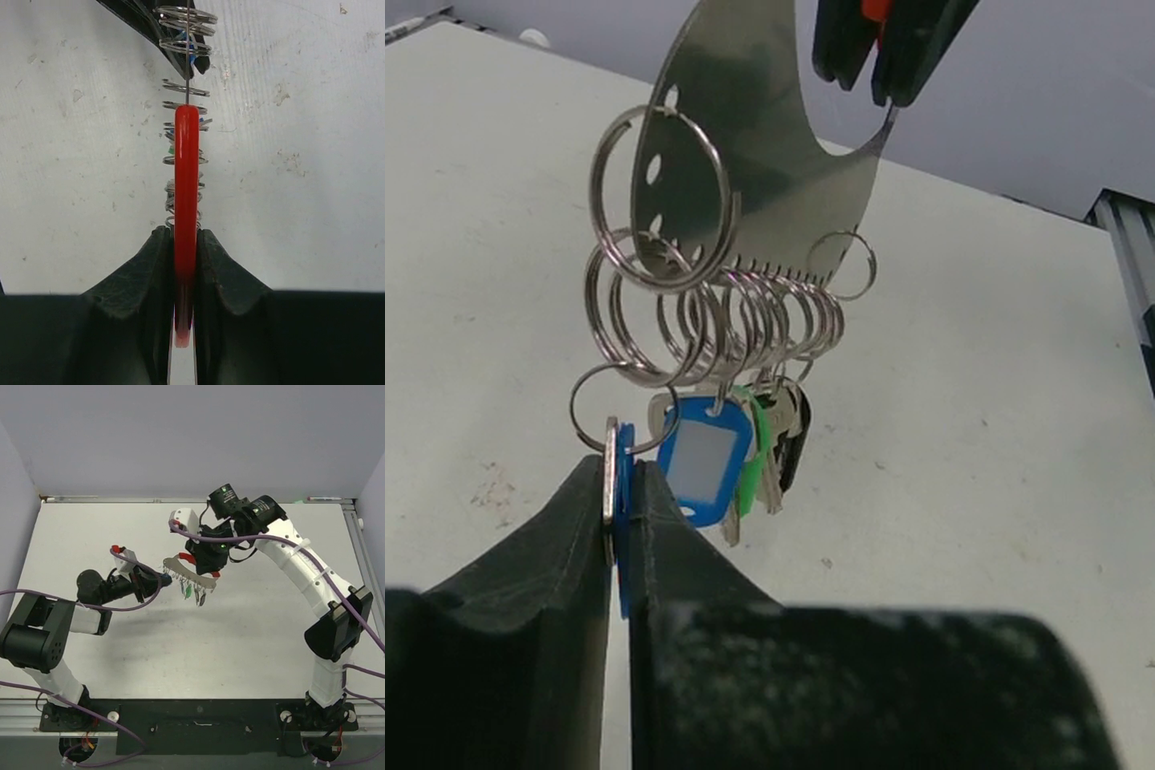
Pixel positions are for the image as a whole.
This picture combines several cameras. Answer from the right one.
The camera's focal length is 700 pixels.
Operator: Taking 40 cm as the threshold, is pixel (579,45) beyond it from the camera?
Robot: yep
Operator: Tell me if pixel (849,448) is beyond 90 cm from the camera.
Robot: nope
Operator: Find the distance between pixel (982,526) and pixel (555,464).
Robot: ~22.4 cm
Operator: Pixel (624,57): less than 60 cm from camera?
Robot: nope
Operator: Could you check which is nearer to the camera, pixel (982,526) or pixel (464,559)?
Robot: pixel (464,559)
